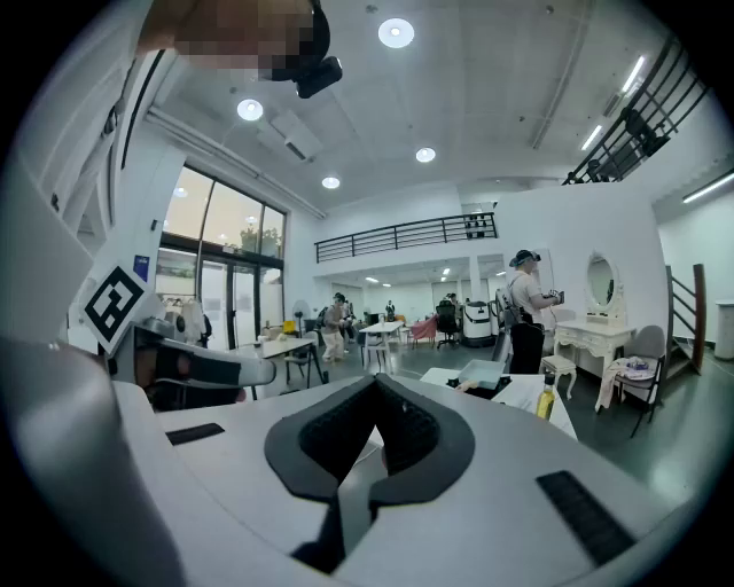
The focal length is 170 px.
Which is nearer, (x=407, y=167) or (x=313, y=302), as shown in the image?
(x=407, y=167)

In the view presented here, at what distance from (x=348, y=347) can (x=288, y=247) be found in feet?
11.130

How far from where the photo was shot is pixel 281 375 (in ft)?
7.901

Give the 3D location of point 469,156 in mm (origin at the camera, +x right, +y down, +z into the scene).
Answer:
(2641, -3743, 3691)

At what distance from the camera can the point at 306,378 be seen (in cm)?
247.0

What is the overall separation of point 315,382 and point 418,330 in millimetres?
2563

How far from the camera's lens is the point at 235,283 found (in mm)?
3474

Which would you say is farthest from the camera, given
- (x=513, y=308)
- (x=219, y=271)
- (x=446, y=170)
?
(x=446, y=170)

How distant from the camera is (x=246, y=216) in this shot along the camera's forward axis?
145.70 inches

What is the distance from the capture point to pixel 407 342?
14.385 feet

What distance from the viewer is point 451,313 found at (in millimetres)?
3950

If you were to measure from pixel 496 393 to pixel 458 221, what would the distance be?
4.968m

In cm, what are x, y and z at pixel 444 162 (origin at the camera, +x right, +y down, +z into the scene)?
(196.0, -361.2, 395.9)

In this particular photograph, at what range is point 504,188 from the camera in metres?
4.123

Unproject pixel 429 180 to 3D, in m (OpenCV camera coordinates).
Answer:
(1.680, -3.370, 4.579)

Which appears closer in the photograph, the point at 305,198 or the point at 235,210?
the point at 235,210

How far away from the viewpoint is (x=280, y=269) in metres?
4.677

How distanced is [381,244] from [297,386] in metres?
4.231

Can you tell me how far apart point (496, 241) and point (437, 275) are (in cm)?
206.2

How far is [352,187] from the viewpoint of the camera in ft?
15.890

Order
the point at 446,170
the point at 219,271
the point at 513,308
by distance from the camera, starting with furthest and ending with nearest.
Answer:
1. the point at 446,170
2. the point at 219,271
3. the point at 513,308

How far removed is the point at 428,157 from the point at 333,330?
487.0cm

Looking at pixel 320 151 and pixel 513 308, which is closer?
pixel 513 308
